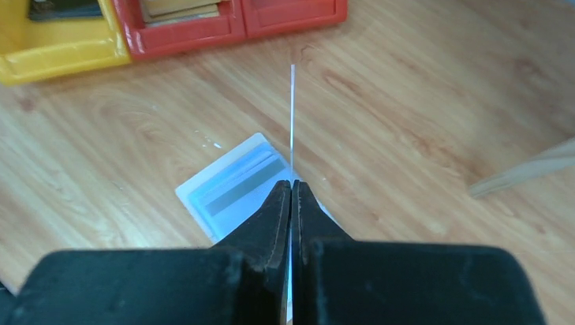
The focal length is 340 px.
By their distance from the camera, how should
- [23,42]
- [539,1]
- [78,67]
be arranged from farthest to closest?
[539,1]
[23,42]
[78,67]

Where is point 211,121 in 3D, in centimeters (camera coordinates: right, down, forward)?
(-8.0, -4.4, 35.9)

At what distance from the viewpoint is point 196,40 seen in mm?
350

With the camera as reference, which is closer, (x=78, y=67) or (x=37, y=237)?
(x=37, y=237)

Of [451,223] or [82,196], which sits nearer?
[82,196]

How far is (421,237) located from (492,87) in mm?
218

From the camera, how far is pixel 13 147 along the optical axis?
1.078 ft

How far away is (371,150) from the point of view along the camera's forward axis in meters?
0.37

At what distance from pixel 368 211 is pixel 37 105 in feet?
1.17

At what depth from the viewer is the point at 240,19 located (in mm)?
350

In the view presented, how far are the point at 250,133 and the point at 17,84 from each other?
228 millimetres

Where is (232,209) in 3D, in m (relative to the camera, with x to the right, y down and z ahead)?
(-0.052, 0.044, 0.324)

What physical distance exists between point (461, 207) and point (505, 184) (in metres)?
0.06

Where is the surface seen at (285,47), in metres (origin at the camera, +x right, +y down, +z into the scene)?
(-0.002, -0.137, 0.399)

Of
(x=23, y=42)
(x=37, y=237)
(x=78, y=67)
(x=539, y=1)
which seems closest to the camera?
(x=37, y=237)

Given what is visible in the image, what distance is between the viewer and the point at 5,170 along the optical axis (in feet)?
1.05

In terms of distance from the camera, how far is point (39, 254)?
0.989 feet

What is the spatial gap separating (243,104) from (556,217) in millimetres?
363

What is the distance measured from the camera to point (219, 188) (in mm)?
331

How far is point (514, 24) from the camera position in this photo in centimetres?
44.9

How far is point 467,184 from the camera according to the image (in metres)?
0.37

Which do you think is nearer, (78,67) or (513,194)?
(78,67)

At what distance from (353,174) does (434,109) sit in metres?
0.13
